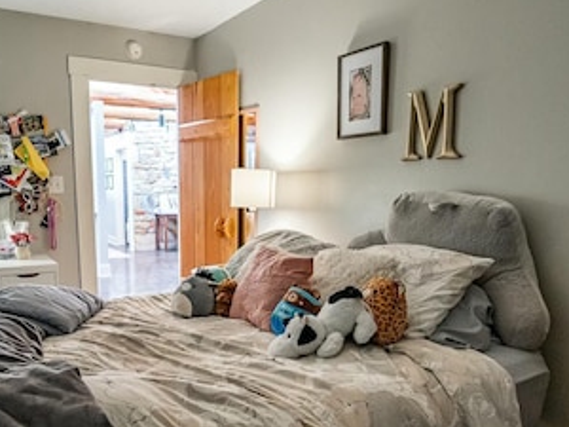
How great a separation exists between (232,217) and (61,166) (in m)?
1.36

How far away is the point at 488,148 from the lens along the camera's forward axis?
2.24 m

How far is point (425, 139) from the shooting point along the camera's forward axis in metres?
2.47

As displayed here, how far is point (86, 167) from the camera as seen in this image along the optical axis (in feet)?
12.8

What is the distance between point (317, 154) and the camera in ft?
10.3

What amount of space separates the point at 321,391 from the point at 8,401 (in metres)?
0.80

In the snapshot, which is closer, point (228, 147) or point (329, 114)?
point (329, 114)

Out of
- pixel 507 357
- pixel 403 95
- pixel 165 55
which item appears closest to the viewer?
pixel 507 357

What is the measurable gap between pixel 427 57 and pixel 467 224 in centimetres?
85

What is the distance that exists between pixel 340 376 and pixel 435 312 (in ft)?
1.81

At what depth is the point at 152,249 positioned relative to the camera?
8.46 metres

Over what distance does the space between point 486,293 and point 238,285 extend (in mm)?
1014

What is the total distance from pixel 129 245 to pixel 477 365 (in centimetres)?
764

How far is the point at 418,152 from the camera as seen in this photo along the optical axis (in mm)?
2518

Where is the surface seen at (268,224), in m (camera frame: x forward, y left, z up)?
(3.54, 0.13, -0.09)

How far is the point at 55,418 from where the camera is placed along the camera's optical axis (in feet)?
3.33

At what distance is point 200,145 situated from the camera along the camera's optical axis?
4082 millimetres

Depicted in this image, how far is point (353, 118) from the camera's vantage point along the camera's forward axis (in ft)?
9.35

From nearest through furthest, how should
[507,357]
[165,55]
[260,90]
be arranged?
[507,357] < [260,90] < [165,55]

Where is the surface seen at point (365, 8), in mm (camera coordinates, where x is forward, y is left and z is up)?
(2828, -389, 1029)

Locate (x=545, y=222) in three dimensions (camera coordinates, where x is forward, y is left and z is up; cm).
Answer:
(206, -97, -5)

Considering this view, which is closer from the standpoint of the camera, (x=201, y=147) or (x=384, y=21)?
(x=384, y=21)

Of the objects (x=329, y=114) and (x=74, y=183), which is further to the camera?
(x=74, y=183)
